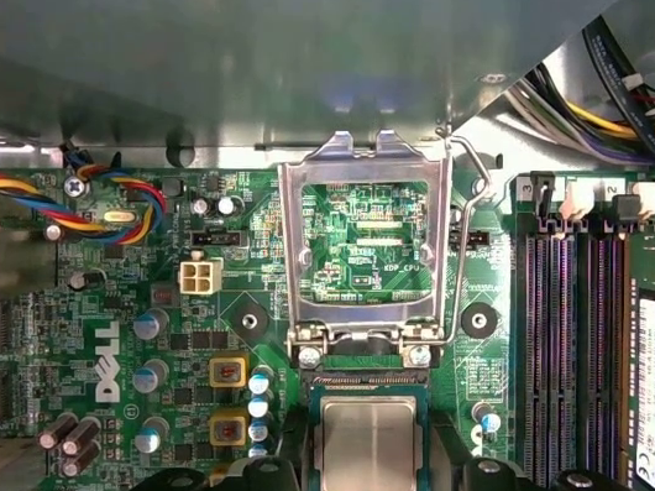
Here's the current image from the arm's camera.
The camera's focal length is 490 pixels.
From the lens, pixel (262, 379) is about 15 cm away.
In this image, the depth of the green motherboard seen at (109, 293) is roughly 16 cm.
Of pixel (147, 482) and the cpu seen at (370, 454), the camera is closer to pixel (147, 482).
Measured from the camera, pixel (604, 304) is 15 cm away.
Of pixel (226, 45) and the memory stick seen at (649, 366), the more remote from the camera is the memory stick seen at (649, 366).
